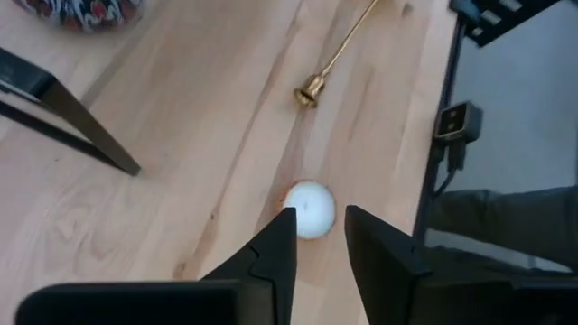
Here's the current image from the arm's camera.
small round white tealight position in the image: <310, 208>
